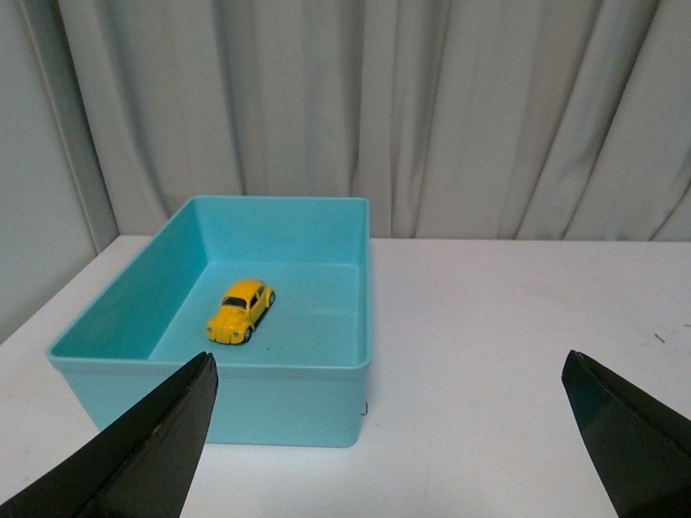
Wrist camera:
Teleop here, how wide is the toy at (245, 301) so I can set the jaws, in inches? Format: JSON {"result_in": 1.9}
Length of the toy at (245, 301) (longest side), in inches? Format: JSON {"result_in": 3.4}
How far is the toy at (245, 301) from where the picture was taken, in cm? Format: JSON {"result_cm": 46.9}
